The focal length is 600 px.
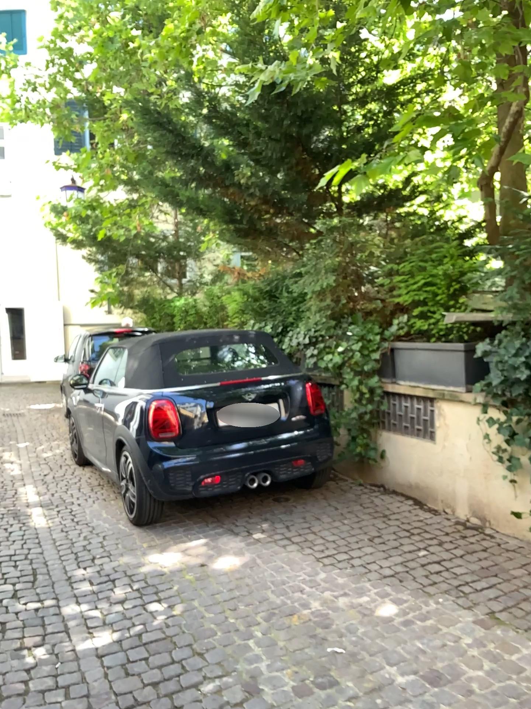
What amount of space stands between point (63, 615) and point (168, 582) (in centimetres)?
60

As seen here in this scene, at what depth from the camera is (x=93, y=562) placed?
3776 mm

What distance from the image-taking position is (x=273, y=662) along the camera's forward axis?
8.34 feet

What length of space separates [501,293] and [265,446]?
6.73 ft

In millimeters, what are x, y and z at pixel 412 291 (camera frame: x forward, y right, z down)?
(4656, 1151, -495)

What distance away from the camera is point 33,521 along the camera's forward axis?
15.1 ft

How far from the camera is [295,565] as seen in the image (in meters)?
3.54

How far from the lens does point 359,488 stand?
4997mm

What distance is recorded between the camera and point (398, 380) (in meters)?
4.78

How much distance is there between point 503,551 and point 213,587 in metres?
1.77

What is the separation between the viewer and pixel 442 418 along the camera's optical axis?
4382mm

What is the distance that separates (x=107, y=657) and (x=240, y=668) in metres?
0.62

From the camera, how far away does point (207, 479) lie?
14.1ft

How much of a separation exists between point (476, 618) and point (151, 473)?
2322 mm

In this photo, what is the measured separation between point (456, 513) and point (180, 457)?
2.03 meters

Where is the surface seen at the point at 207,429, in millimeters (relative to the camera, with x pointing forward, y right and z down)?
(4256, -415, 538)

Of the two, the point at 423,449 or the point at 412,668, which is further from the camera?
the point at 423,449

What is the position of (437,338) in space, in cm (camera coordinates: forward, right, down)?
(450, 130, -12)

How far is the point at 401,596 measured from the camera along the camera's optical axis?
3.09 m
